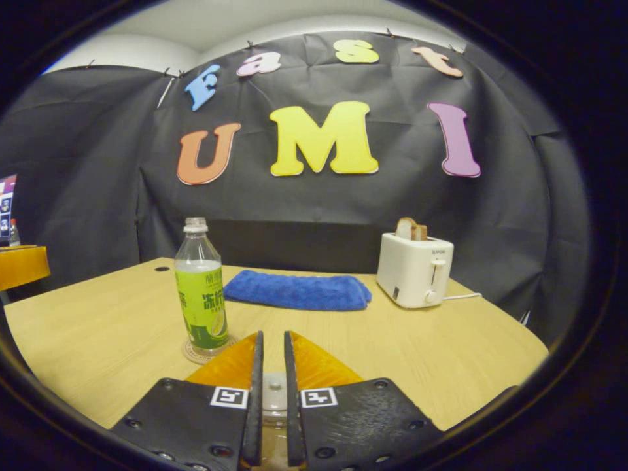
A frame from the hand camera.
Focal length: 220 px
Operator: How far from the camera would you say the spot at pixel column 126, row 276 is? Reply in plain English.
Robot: The z-distance from the camera to the spot at pixel column 126, row 276 is 50.9 centimeters.
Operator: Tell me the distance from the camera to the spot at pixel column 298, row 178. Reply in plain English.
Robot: The spot at pixel column 298, row 178 is at a depth of 73.3 centimeters.
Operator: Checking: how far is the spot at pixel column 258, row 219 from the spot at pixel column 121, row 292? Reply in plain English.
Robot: The 3D distance between the spot at pixel column 258, row 219 and the spot at pixel column 121, row 292 comes to 54.7 centimeters.
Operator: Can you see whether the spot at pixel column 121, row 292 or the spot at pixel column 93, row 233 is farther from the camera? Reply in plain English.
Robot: Given the spot at pixel column 121, row 292 and the spot at pixel column 93, row 233, the farther one from the lens is the spot at pixel column 93, row 233.
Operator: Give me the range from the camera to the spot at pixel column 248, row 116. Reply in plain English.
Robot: Looking through the camera, the spot at pixel column 248, row 116 is about 76.7 centimeters away.
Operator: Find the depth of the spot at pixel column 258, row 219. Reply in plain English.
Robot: The range from the camera to the spot at pixel column 258, row 219 is 77.0 centimeters.
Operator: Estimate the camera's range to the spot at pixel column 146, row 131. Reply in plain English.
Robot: Relative to the camera, the spot at pixel column 146, row 131 sits at a depth of 81.6 centimeters.
